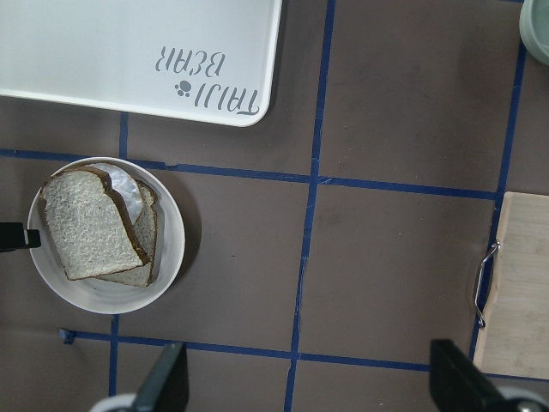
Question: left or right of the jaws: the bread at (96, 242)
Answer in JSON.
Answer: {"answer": "left"}

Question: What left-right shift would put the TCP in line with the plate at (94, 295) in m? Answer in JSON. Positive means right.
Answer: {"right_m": -0.252}

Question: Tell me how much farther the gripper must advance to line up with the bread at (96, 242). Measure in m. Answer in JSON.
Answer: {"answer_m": 0.325}

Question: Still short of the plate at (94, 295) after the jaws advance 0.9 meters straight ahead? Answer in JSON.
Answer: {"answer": false}

